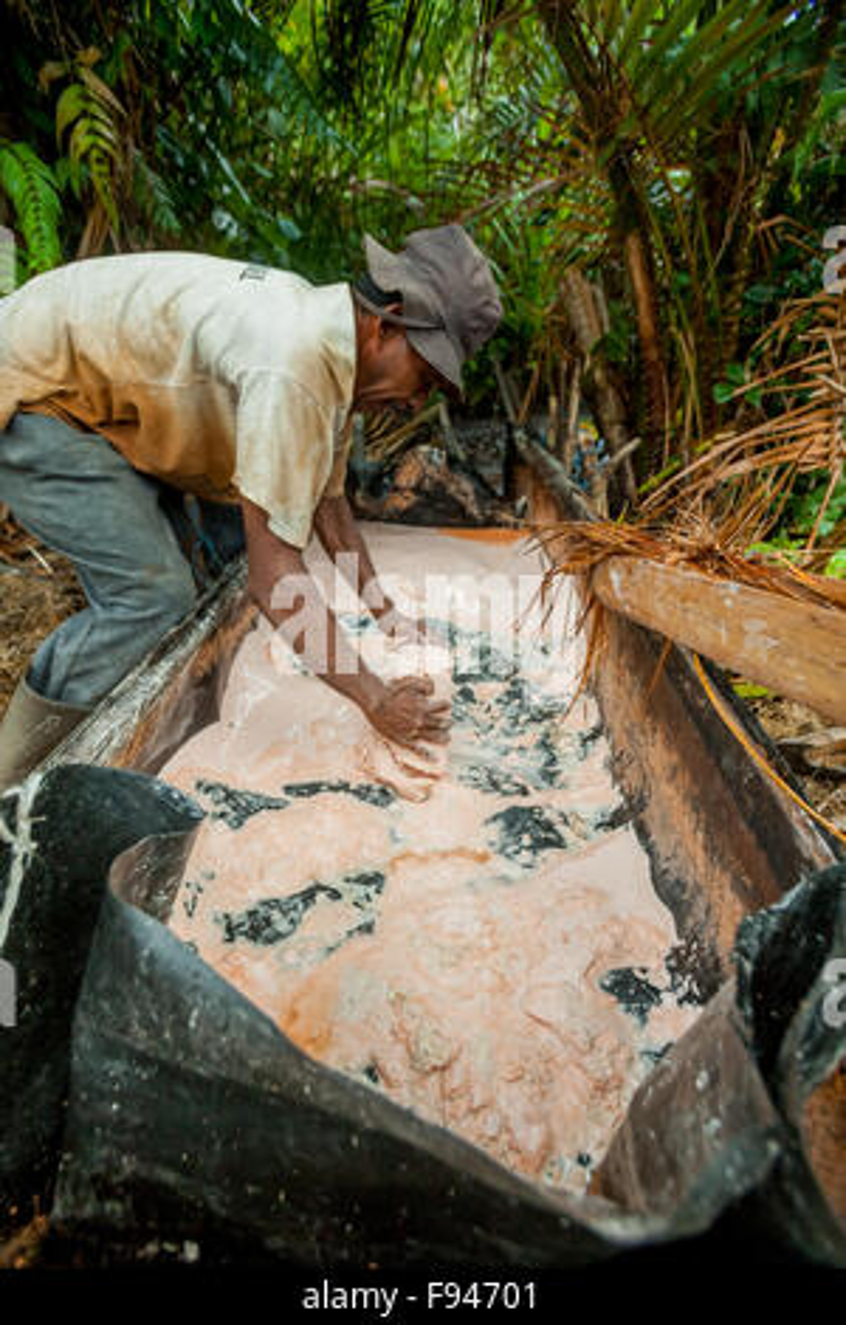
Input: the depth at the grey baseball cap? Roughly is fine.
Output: 1233mm.
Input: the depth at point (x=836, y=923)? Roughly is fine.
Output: 651mm.
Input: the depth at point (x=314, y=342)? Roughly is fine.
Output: 1142mm.
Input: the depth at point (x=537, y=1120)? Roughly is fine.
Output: 850mm.
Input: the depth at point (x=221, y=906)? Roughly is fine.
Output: 1059mm.
